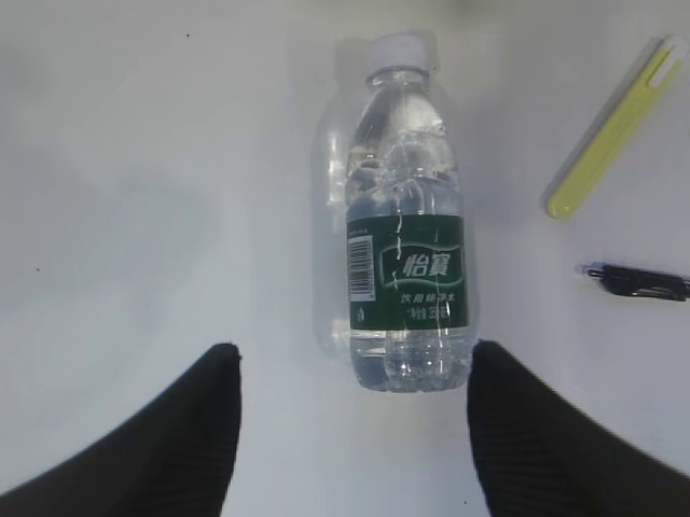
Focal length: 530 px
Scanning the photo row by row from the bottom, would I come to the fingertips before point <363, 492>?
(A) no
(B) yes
A

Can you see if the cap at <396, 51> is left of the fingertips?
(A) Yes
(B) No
B

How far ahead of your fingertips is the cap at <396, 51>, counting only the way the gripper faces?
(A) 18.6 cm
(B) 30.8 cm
A

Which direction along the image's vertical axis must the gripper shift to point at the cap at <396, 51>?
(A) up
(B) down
A

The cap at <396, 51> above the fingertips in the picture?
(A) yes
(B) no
A

